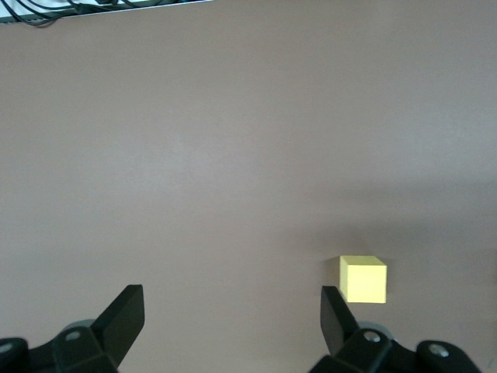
> How far past the fingertips, in the pointing direction, is the block located at column 363, row 273?
Approx. 31.5 centimeters
> In this wrist-cam shot, is the block located at column 363, row 273 on the left or the right side of the fingers?
Right
